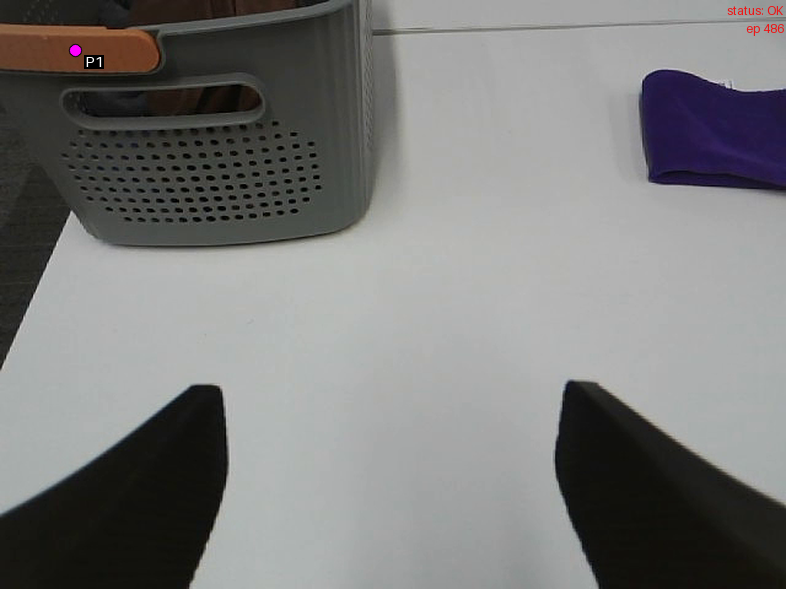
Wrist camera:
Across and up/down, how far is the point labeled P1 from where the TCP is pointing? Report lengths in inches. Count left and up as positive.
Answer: (6.4, 2.6)
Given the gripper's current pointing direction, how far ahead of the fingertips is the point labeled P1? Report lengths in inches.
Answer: 9.6
